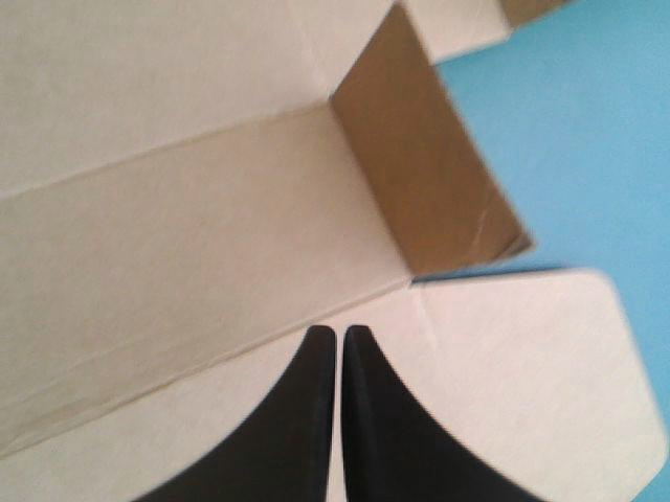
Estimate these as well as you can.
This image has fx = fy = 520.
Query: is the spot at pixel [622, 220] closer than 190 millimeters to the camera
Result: no
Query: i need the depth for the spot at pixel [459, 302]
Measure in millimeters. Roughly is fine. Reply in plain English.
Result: The camera sees the spot at pixel [459, 302] at a depth of 263 millimeters.
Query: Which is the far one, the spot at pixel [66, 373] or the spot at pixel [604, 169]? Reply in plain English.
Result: Comparing the spot at pixel [66, 373] with the spot at pixel [604, 169], the object at greater depth is the spot at pixel [604, 169].
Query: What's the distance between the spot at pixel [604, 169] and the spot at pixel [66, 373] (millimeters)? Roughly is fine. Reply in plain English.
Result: As the crow flies, the spot at pixel [604, 169] to the spot at pixel [66, 373] is 284 millimeters.
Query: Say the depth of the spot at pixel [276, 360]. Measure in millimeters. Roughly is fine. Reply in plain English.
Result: The depth of the spot at pixel [276, 360] is 244 millimeters.
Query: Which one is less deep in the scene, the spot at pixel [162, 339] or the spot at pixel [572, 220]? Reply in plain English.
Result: Of the spot at pixel [162, 339] and the spot at pixel [572, 220], the lower depth value goes to the spot at pixel [162, 339].
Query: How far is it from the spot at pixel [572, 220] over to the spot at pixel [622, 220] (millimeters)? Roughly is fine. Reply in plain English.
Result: The actual distance between the spot at pixel [572, 220] and the spot at pixel [622, 220] is close to 31 millimeters.
